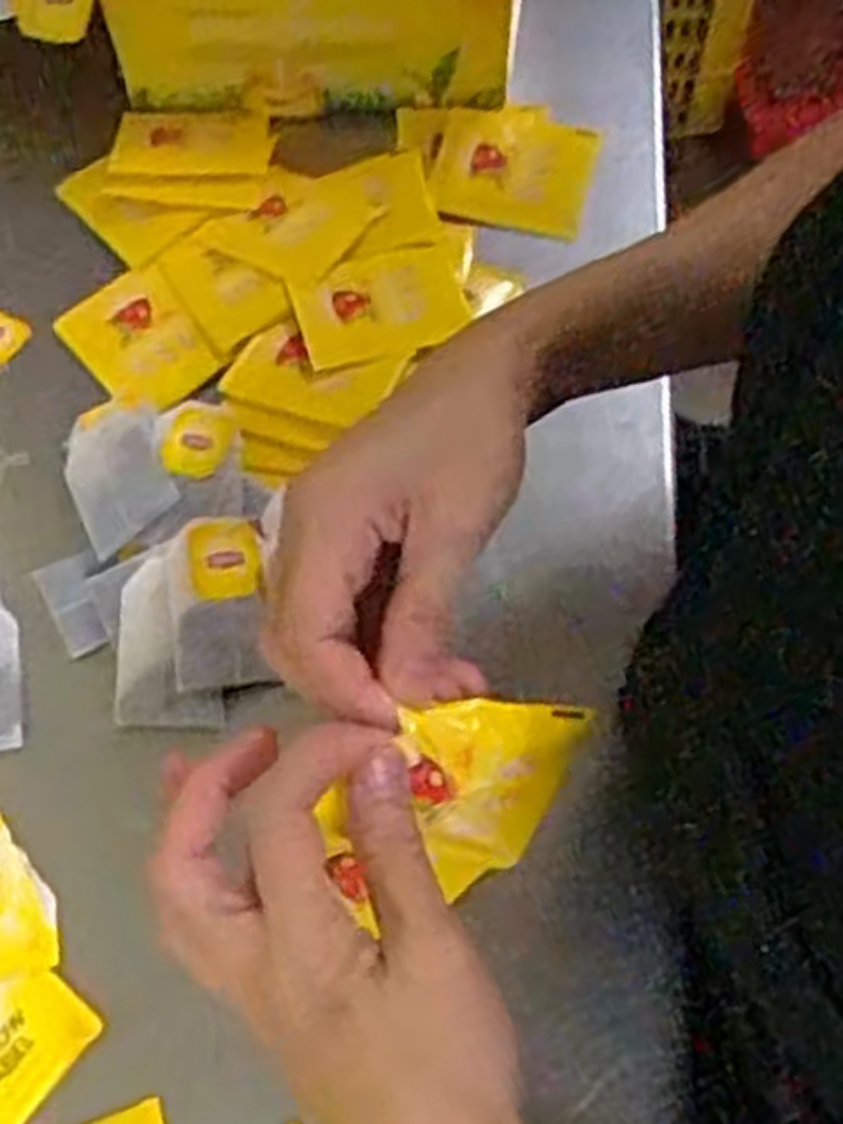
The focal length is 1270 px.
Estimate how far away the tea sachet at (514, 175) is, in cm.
57.9
